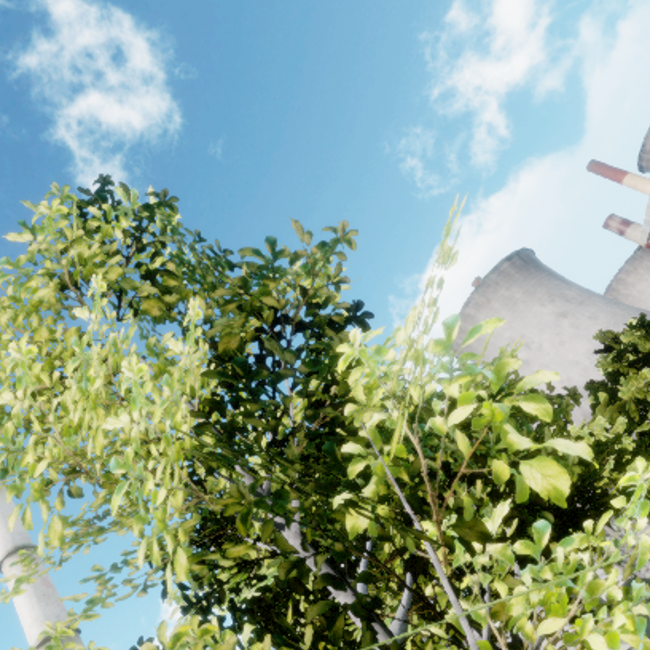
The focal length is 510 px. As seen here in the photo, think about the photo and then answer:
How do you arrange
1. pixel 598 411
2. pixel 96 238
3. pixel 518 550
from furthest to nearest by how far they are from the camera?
pixel 598 411, pixel 96 238, pixel 518 550

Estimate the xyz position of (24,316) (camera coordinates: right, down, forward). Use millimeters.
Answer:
(-2997, -73, 4809)

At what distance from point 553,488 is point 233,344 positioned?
2.44 metres

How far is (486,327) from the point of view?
2421mm

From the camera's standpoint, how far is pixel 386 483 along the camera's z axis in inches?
180

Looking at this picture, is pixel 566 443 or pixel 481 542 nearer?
pixel 566 443

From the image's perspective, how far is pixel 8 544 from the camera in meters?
27.9

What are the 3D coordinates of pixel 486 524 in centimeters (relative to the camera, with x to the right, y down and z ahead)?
(99, 126, 316)

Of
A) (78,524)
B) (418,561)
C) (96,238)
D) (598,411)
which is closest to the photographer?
(78,524)

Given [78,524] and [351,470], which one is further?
[78,524]

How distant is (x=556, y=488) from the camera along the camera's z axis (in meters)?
2.05

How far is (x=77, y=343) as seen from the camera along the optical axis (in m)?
2.91

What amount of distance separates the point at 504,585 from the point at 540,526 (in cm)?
41

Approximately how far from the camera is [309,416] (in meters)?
3.54

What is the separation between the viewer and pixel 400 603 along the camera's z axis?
146 inches

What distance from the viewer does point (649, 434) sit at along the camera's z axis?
25.7m

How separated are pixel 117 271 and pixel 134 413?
2549 mm

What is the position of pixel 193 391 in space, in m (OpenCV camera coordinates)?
(-1.08, 0.55, 4.00)

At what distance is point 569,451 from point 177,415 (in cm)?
229

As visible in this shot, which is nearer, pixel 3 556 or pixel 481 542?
pixel 481 542

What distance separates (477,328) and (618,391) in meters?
27.4

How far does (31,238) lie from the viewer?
13.9 feet

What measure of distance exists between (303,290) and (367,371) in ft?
2.86
